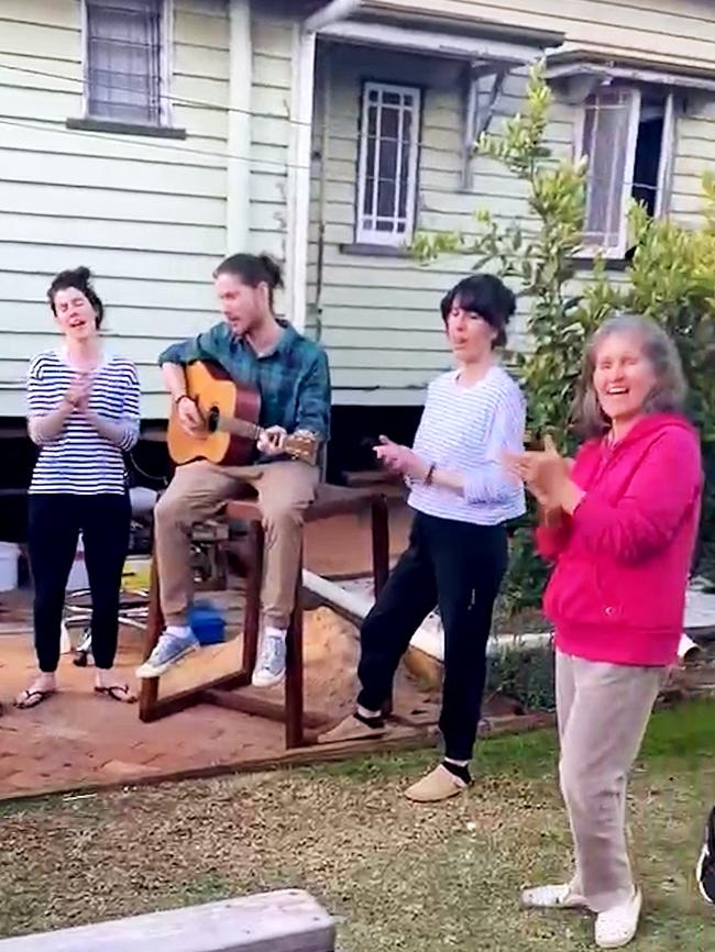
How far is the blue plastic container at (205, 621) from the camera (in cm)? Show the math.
Opposite edges: (202, 600), (202, 646)
Actual size ≈ 20.8 cm
Size in pixels = 646 − 600 = 46 px
Focal length ≈ 1180 px
Depth = focal length × actual size ÷ size in pixels = 1180 × 20.8 ÷ 46 = 533.6 cm
